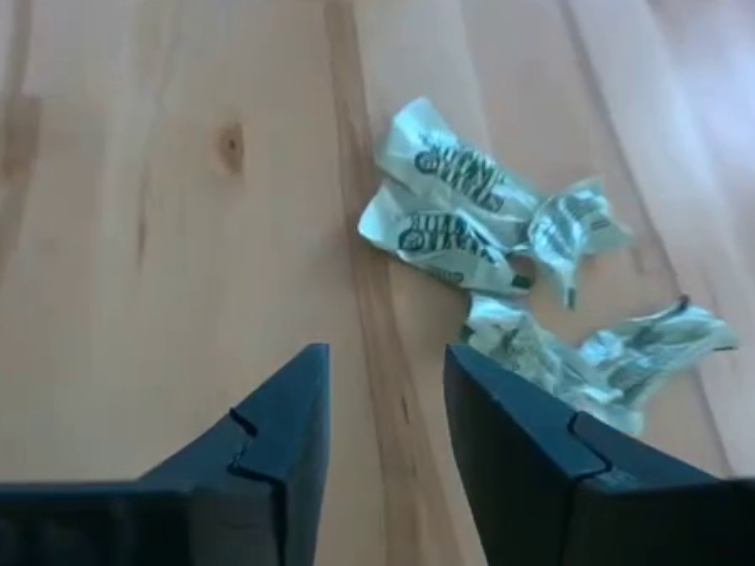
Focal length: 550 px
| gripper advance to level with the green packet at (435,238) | 0.07m |
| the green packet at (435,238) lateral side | right |
